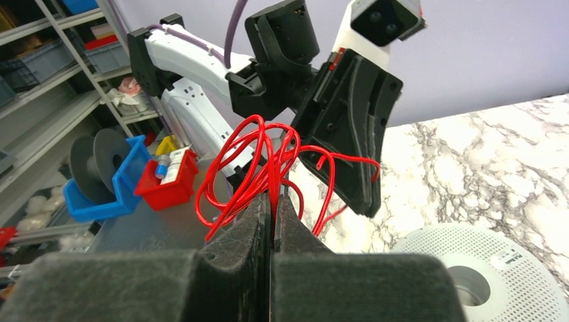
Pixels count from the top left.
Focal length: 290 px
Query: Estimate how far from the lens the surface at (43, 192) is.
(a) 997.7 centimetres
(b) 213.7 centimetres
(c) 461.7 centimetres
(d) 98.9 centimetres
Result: b
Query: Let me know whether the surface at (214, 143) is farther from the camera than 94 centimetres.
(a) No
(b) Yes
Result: a
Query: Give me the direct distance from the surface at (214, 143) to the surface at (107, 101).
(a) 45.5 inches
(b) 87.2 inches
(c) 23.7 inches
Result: b
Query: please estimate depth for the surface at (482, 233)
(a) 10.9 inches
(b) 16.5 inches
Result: b
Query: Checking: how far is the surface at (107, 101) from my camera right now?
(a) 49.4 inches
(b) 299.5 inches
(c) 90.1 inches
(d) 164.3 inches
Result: c
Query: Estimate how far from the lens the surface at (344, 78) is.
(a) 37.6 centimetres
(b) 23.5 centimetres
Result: b
